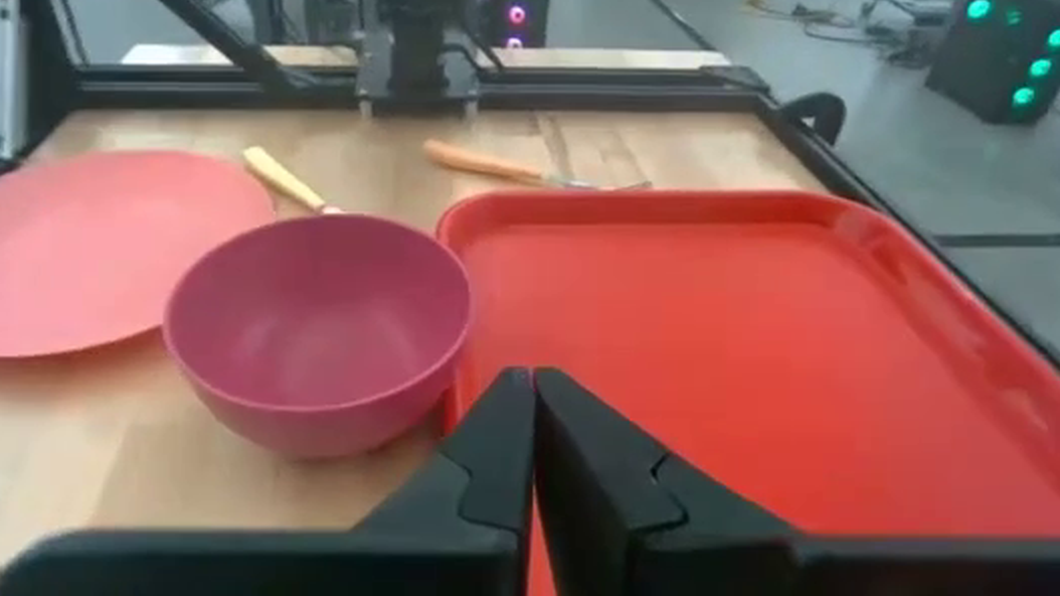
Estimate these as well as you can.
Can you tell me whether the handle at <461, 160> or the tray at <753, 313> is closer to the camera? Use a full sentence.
Comparing the handle at <461, 160> and the tray at <753, 313>, the smaller distance from the camera belongs to the tray.
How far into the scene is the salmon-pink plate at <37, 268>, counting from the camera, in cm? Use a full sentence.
The z-distance from the camera to the salmon-pink plate at <37, 268> is 45.1 cm.
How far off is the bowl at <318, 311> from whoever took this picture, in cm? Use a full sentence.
In this image, the depth of the bowl at <318, 311> is roughly 38.6 cm.
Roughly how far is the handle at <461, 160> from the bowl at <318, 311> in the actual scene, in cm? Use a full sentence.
Measured in 3D, the distance from the handle at <461, 160> to the bowl at <318, 311> is 24.7 cm.
